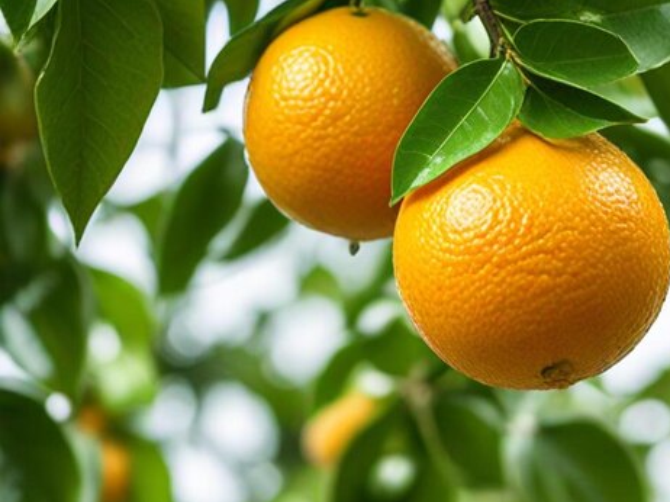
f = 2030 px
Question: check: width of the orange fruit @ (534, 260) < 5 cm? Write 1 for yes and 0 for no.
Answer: 0

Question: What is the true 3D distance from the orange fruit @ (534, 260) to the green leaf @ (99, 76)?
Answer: Straight line: 13.6 cm.

